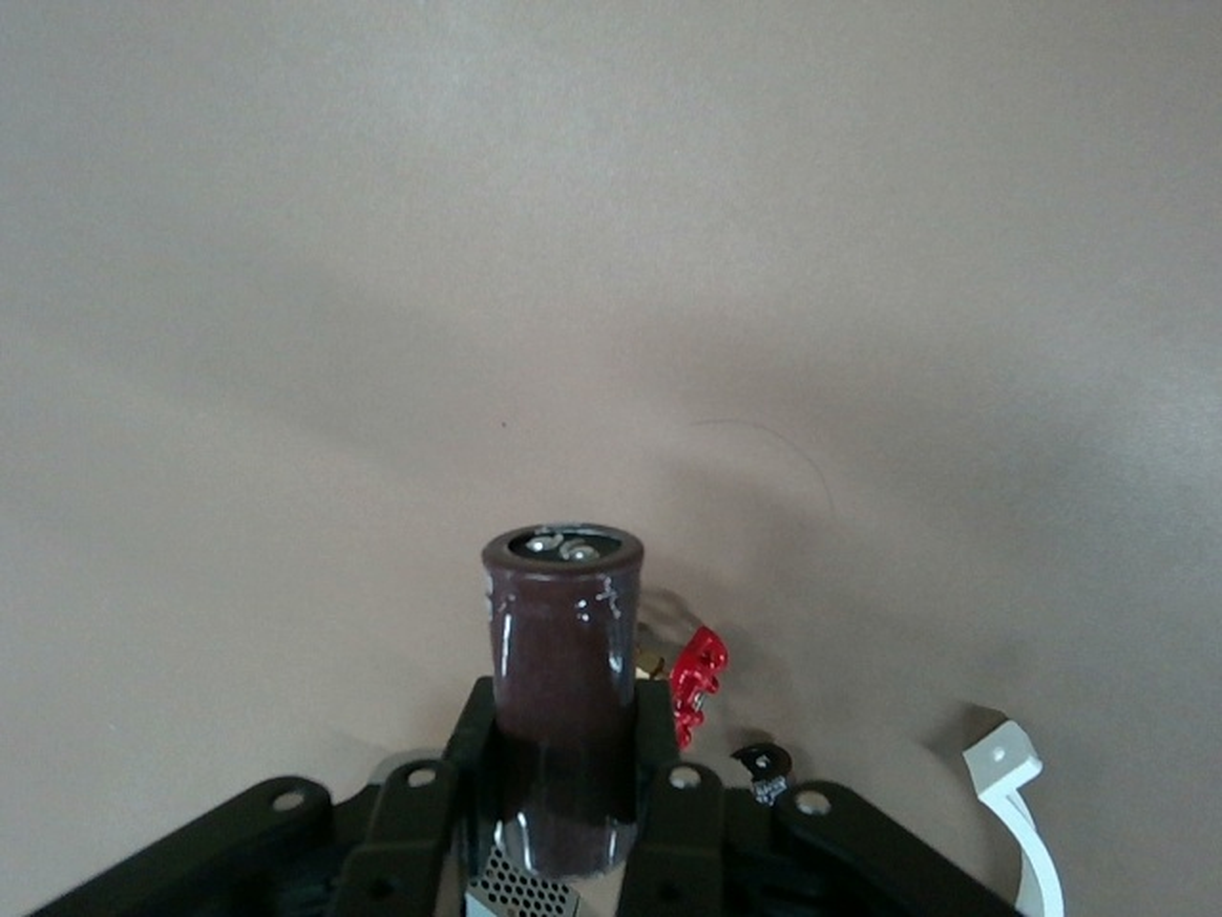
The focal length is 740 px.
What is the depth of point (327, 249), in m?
0.29
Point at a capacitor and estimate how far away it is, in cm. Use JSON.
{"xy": [562, 581], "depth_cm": 12.7}
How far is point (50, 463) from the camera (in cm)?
33.3
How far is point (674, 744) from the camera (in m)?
0.13
